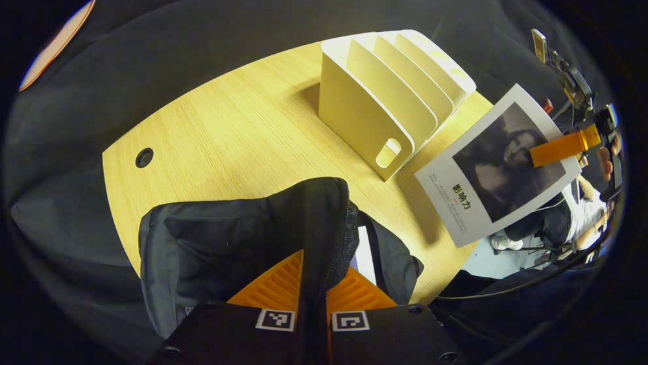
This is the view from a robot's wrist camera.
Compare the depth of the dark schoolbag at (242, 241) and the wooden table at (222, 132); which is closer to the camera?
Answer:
The dark schoolbag
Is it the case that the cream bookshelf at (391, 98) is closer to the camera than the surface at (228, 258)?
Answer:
No
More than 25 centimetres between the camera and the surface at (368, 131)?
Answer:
Yes
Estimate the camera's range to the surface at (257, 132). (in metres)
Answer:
0.406 metres
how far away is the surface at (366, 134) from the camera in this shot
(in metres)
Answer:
0.345 metres
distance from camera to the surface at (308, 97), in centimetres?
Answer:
46.2 centimetres
